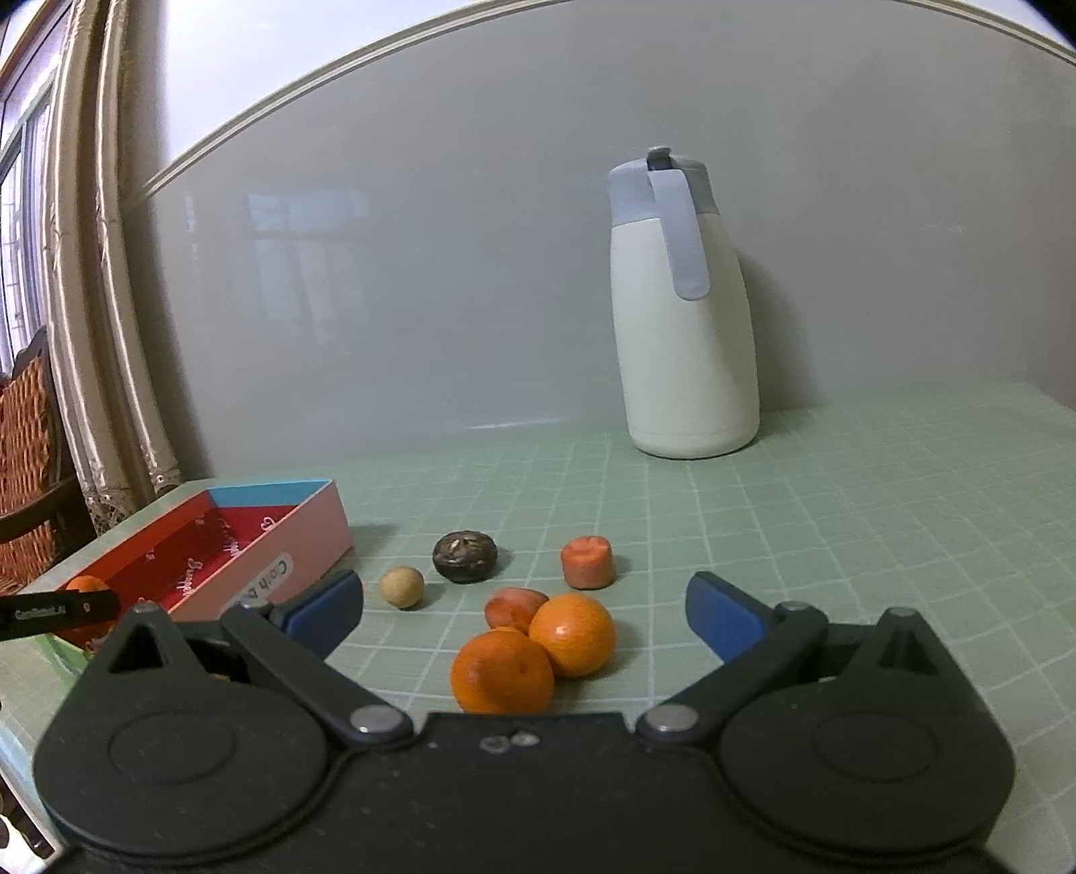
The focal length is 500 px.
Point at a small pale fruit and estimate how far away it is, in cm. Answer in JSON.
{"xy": [401, 583], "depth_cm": 28.6}
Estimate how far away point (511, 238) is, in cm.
52.5
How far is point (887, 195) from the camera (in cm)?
39.6
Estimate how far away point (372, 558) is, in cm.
36.9
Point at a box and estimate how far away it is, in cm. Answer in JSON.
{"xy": [267, 538], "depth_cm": 29.2}
